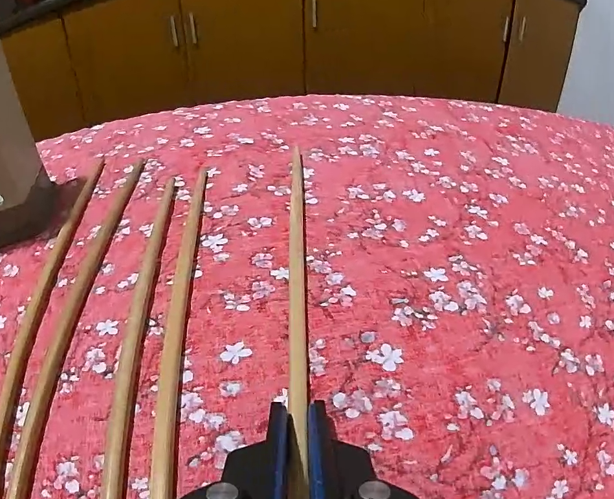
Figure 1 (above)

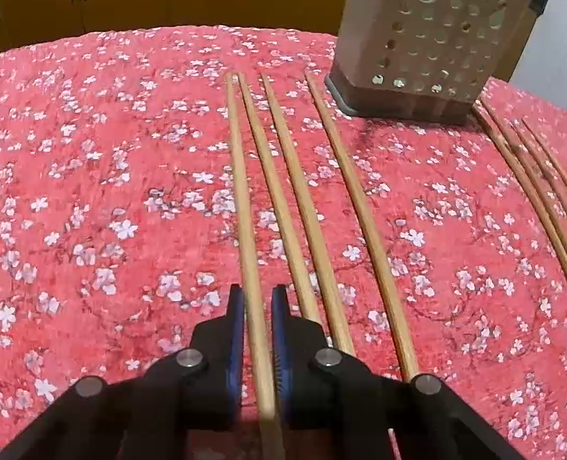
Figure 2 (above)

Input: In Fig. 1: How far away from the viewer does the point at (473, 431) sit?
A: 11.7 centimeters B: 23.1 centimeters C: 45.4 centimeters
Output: A
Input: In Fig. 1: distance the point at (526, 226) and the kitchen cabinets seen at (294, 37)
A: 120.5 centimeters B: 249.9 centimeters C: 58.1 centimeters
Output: A
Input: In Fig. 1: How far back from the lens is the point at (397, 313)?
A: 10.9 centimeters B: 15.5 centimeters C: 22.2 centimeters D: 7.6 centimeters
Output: B
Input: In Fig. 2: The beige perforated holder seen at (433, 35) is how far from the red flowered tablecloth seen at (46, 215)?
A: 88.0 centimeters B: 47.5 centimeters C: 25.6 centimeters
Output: C
